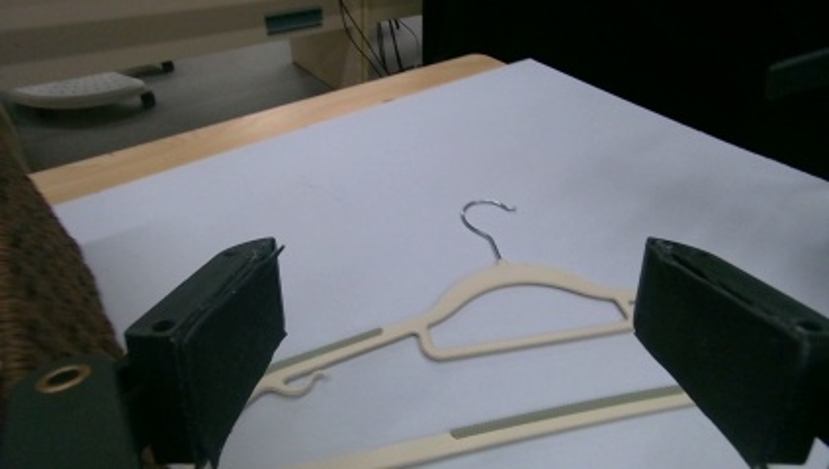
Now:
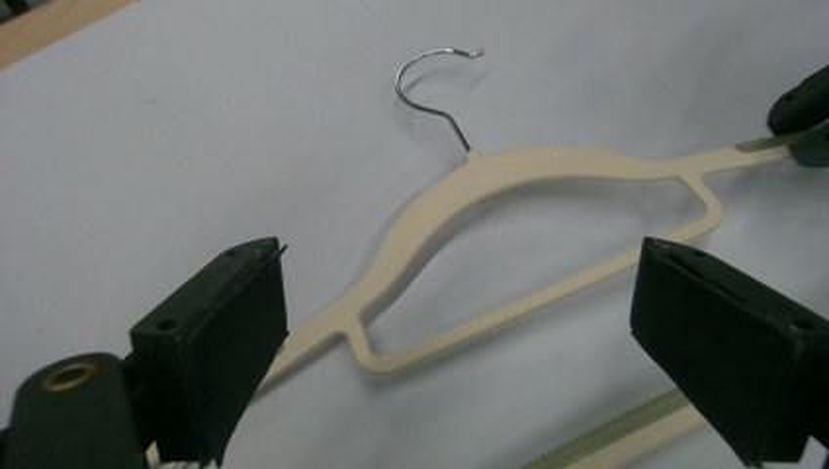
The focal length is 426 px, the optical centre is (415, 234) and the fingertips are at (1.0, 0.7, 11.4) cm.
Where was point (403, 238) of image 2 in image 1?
[456, 295]
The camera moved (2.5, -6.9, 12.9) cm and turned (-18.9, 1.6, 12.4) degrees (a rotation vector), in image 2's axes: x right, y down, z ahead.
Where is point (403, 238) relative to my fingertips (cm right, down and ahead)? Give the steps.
Same point in image 1: (456, 295)
Lens distortion: small
Without the rotation = (456, 295) rotated by (18.9, -1.6, -12.4) degrees = (441, 145)
Shift in y = 145 - 238 = -93 px
Pixels from centre = 145 - 234 = -89 px
Depth = (focal length * move down - pixels from centre * move ahead) / shift = (426 * (-6.9) - (-89) * 12.9) / (-93) = (-2939.4 - (-1148.1)) / (-93) = -1791.3 / (-93) = 19.3 cm
Right of the camera = (x - centre x) * depth / focal length = (403 - 415) * 19.3 / 426 = -0.5 cm
Down from the camera = (y - centre y) * depth / focal length = (238 - 234) * 19.3 / 426 = 0.2 cm
From the fingertips = (right, down, depth) - fingertips = (-0.5, 0.2, 19.3) - (1.0, 0.7, 11.4) = (-1.5, -0.5, 7.9) cm
Between the fingers? no
